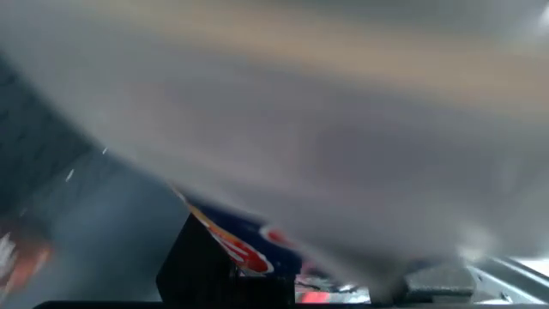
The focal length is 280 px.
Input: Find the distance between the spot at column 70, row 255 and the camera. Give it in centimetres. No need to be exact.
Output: ~30 centimetres
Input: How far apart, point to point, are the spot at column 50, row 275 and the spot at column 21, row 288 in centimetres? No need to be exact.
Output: ~2 centimetres
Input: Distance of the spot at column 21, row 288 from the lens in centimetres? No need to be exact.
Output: ~28 centimetres
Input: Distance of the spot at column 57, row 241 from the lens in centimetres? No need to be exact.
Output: ~31 centimetres
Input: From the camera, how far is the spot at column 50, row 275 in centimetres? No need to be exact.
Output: ~29 centimetres
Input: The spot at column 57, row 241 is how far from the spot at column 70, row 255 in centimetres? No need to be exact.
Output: ~2 centimetres
